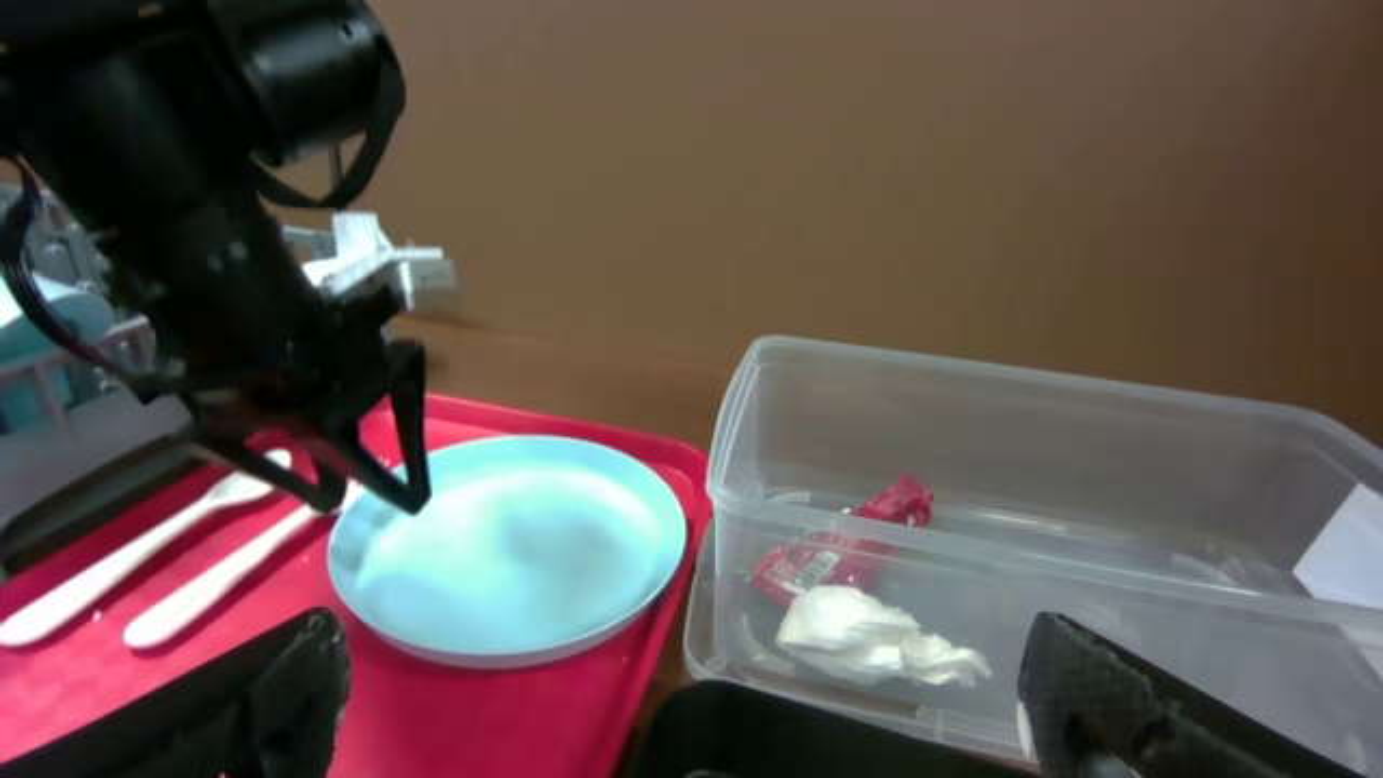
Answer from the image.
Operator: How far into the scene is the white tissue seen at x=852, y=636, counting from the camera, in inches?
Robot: Approx. 11.6 in.
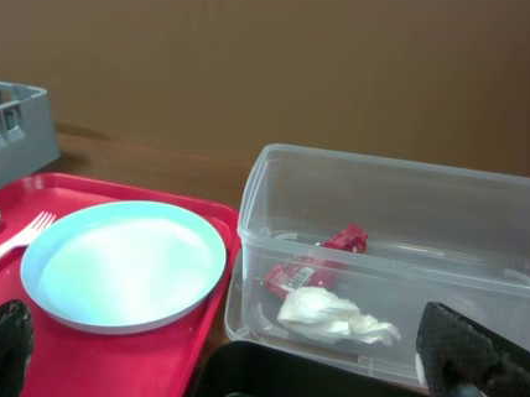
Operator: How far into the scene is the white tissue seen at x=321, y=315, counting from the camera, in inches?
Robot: Approx. 11.6 in.
